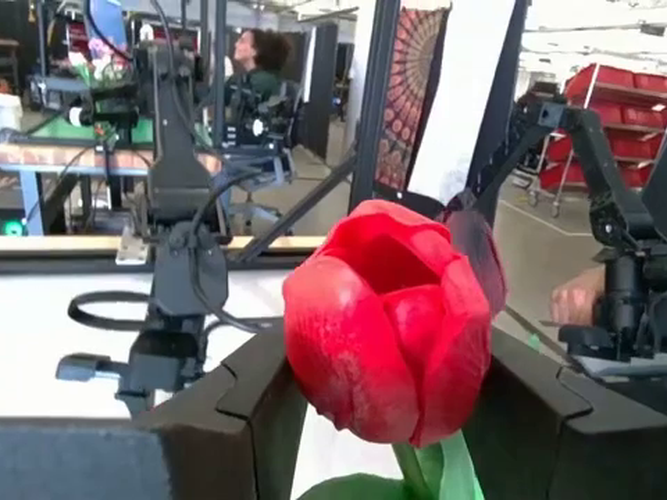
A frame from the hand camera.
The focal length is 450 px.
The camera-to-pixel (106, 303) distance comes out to 0.700 m.
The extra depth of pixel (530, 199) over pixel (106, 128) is 3.555 m.
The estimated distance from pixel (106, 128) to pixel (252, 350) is 1.846 m.
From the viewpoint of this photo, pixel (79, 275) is 0.771 m away.
